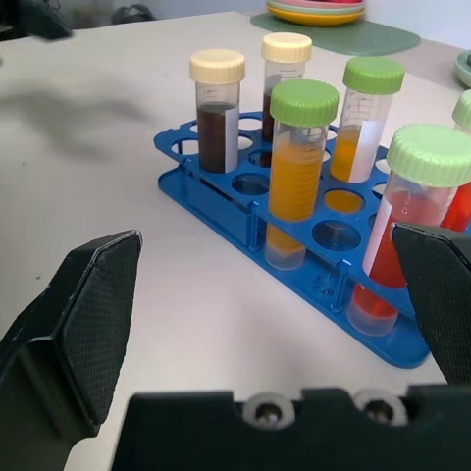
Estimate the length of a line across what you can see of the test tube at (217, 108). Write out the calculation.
Real size ≈ 7.8 cm
Edges: (217, 49), (217, 173)
Apparent size = 173 − 49 = 124 px
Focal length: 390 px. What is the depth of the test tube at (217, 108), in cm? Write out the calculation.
Depth = focal length × real size / apparent size = 390 × 7.8 / 124 = 24.5 cm
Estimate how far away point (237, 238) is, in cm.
27.2
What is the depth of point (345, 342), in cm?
21.9
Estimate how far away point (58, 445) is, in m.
0.064
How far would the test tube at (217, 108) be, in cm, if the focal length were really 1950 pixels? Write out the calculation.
Depth = focal length × real size / apparent size = 1950 × 7.8 / 124 = 122.7 cm
